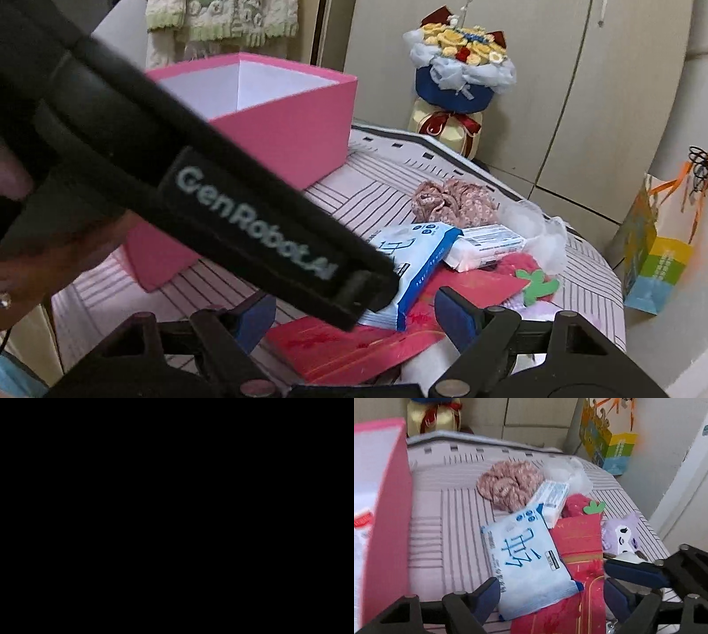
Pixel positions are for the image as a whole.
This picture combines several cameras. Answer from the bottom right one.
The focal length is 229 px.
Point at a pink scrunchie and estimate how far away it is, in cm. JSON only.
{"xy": [509, 483], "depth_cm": 30.5}
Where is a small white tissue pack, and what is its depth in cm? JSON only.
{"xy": [552, 499], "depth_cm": 31.1}
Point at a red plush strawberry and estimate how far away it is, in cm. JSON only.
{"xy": [578, 503], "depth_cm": 31.3}
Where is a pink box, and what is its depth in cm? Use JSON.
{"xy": [387, 523], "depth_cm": 15.0}
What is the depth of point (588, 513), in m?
0.301
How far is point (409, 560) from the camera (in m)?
0.219
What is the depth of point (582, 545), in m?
0.250
